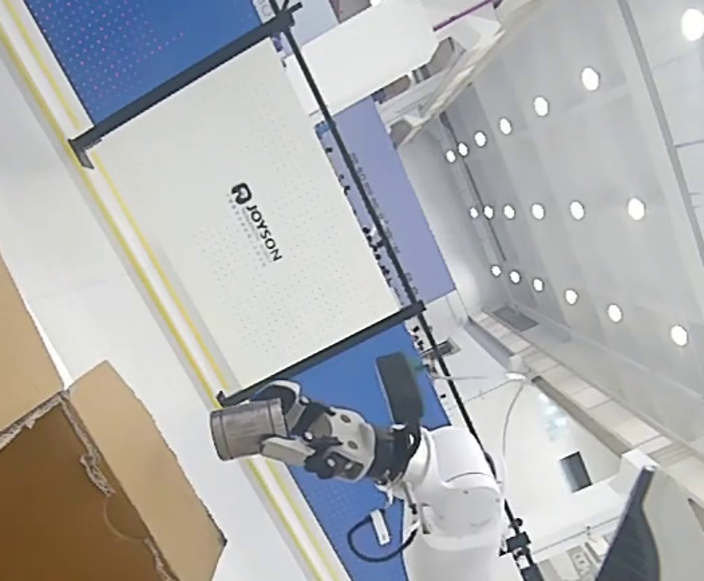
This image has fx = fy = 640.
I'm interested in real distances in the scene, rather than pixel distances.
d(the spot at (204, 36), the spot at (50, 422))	2.85 metres
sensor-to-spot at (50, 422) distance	0.50 metres
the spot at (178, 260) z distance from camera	3.20 metres
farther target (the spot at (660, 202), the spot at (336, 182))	the spot at (660, 202)
